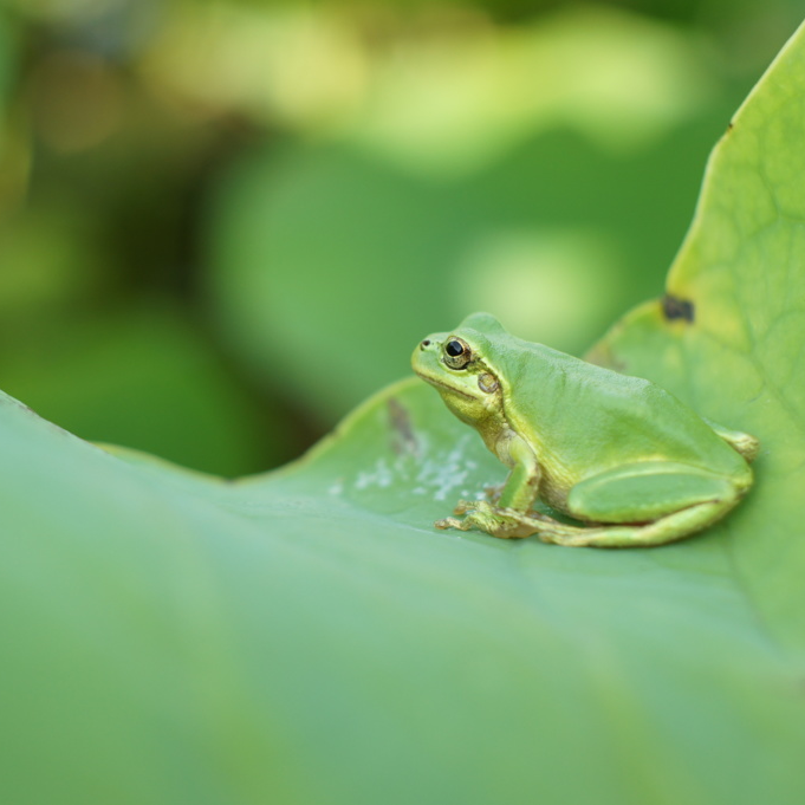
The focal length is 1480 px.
[request] Let me know the depth of the green tree frog. Use centimeters.
[reply] About 14.3 centimetres
[request] How long is the green tree frog in actual size, in centimeters?
[reply] About 3.3 centimetres
[request] How wide is the green tree frog, for grasping purposes, in centimeters?
[reply] About 1.7 centimetres
